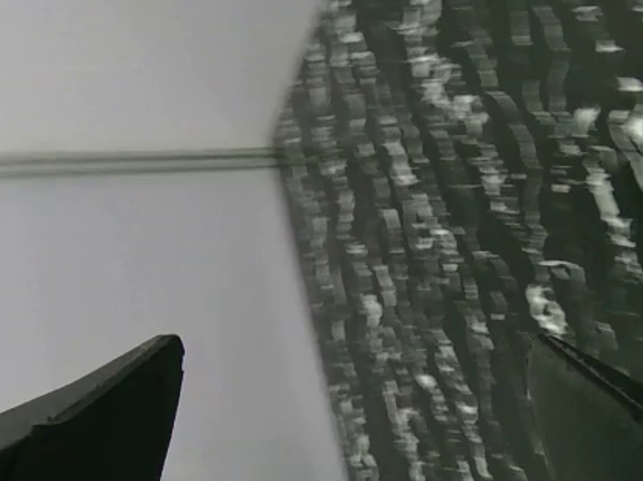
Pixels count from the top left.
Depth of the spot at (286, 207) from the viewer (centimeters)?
106.0 centimeters
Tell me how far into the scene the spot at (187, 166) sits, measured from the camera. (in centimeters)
109.0 centimeters
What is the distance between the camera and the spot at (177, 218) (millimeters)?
1052 millimeters
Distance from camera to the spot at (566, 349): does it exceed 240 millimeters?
No
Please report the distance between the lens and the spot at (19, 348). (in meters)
0.897 meters
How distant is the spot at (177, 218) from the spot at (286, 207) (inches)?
7.3 inches
